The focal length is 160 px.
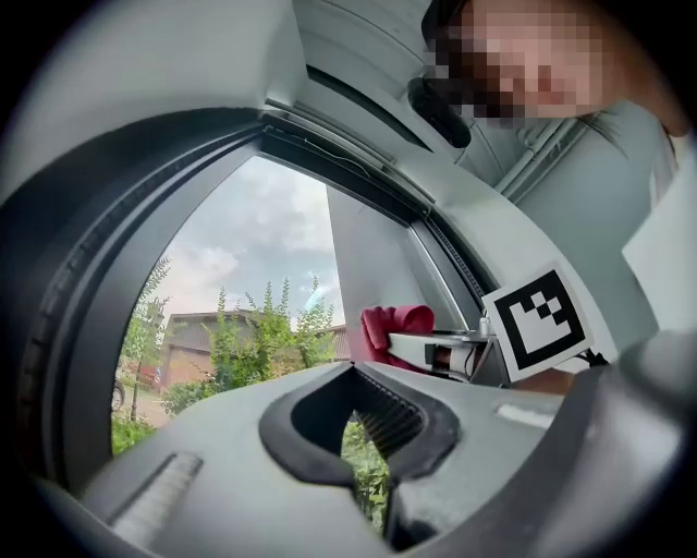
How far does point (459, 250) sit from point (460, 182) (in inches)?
12.83

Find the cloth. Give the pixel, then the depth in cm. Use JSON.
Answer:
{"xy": [392, 326], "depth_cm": 19.1}

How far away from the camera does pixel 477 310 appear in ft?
1.31

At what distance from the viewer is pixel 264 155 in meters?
0.39

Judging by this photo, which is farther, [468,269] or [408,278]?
[408,278]

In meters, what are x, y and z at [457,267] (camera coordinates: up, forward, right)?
(0.038, 0.481, 0.353)

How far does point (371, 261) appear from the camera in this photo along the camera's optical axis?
1034 millimetres

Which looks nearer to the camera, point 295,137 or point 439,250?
point 295,137

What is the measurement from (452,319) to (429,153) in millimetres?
882

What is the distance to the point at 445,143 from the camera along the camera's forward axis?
1.03 meters

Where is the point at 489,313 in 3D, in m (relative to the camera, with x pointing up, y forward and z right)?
(-0.024, 0.094, 0.098)

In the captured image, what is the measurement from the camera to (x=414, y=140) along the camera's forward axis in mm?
1030

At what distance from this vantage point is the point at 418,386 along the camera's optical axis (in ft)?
0.23

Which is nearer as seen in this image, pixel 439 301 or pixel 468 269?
pixel 468 269

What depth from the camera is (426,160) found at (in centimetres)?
74.5

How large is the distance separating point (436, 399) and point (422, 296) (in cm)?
62.9

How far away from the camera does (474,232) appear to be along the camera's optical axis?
505 millimetres

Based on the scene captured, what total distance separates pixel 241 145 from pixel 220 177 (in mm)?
91
